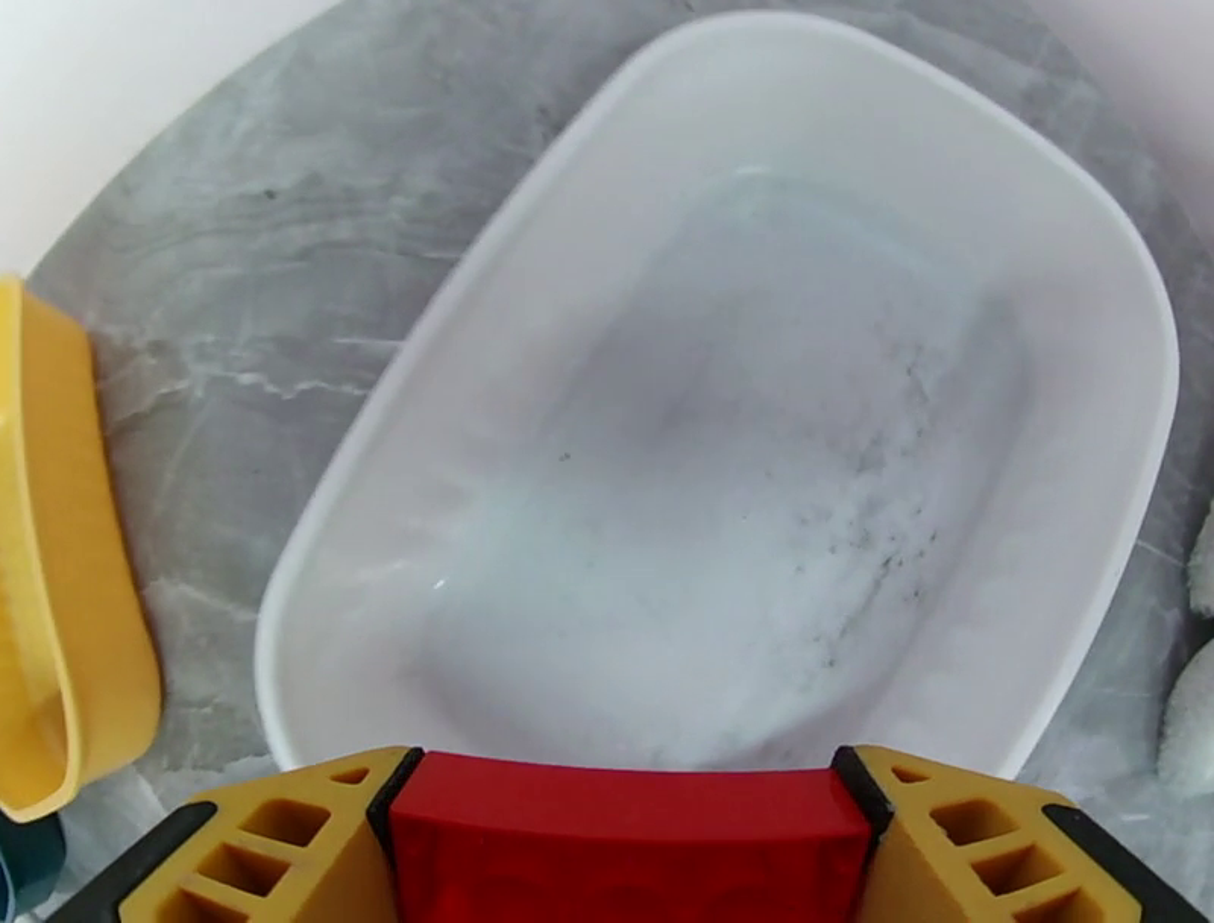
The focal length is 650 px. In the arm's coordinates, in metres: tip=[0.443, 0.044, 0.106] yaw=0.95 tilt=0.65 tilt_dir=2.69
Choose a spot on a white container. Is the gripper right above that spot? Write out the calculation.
White container: pixel (364, 488)
Going straight down, the gripper lands at: (637, 783)
Offset right in the picture ~ -0.064 m
Offset up in the picture ~ 0.052 m
Picture right, in the arm's axes = (cos(yaw), sin(yaw)) = (cos(0.95), sin(0.95)) = (0.582, 0.813)
Picture up, in the arm's axes = (-sin(yaw), cos(yaw)) = (-0.813, 0.582)
Move = offset right * picture right + offset up * picture up = -0.064 * (0.582, 0.813) + 0.052 * (-0.813, 0.582) = (-0.080, -0.022) m
Target = tip + move = (0.443, 0.044) + (-0.080, -0.022) = (0.363, 0.022) m
Distance to move = sqrt((-0.080)**2 + (-0.022)**2) = 0.083 m
Lined up (within 0.02 m)? 0.083 >= 0.02, so no
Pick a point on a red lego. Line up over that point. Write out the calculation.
Red lego: pixel (630, 844)
Going straight down, the gripper lands at: (637, 783)
Offset right in the picture ~ 0.002 m
Offset up in the picture ~ 0.002 m
Picture right, in the arm's axes = (cos(yaw), sin(yaw)) = (cos(0.95), sin(0.95)) = (0.582, 0.813)
Picture up, in the arm's axes = (-sin(yaw), cos(yaw)) = (-0.813, 0.582)
Move = offset right * picture right + offset up * picture up = 0.002 * (0.582, 0.813) + 0.002 * (-0.813, 0.582) = (0.000, 0.003) m
Target = tip + move = (0.443, 0.044) + (0.000, 0.003) = (0.443, 0.047) m
Distance to move = sqrt(0.000**2 + 0.003**2) = 0.003 m
Already lined up (within 0.02 m)? 0.003 < 0.02, so yes
